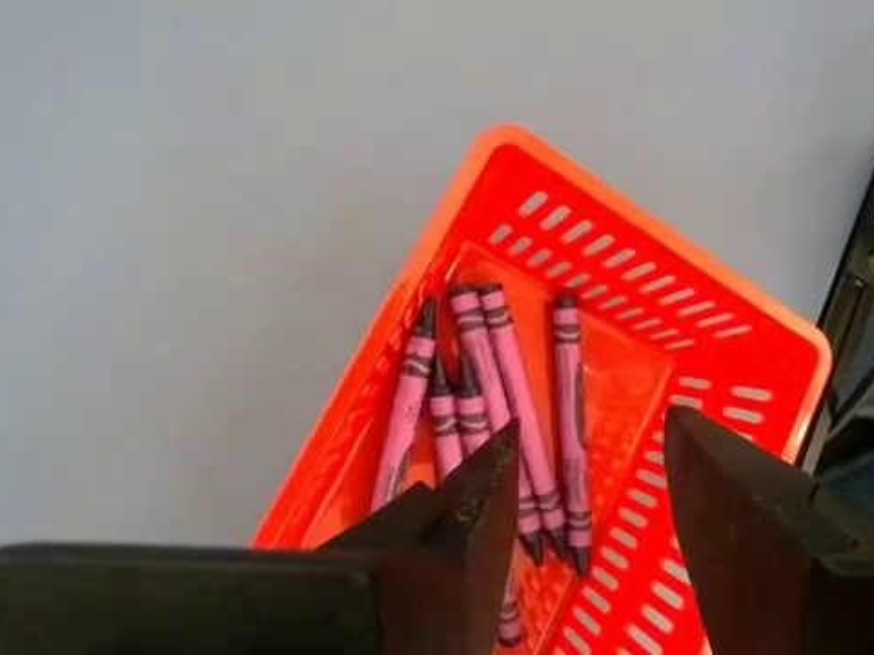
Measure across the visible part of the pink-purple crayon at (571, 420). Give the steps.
Actual size ≈ 8.9 cm
Endpoints: (564, 297), (580, 573)
Size in the image = √((580 - 564)² + (573 - 297)²) = 276 px
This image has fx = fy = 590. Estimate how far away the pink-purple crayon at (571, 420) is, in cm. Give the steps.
Distance = focal length · actual size / size in the image = 590 · 8.9 / 276 = 19.0 cm
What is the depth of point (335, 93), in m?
0.178
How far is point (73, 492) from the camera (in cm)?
15.5
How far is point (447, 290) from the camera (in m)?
0.183
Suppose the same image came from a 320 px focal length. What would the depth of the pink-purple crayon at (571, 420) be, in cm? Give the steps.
Distance = focal length · actual size / size in the image = 320 · 8.9 / 276 = 10.3 cm
